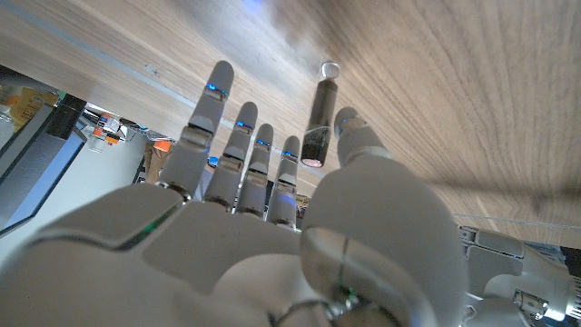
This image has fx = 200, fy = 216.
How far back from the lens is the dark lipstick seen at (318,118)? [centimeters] About 14.4 cm from the camera.
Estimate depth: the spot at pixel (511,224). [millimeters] The depth is 416 mm.
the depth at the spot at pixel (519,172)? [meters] The depth is 0.229 m.
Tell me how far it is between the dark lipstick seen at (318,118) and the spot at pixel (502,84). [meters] roughly 0.124 m
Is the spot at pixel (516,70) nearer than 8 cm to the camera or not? No.
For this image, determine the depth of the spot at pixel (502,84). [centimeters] 13.5 cm.
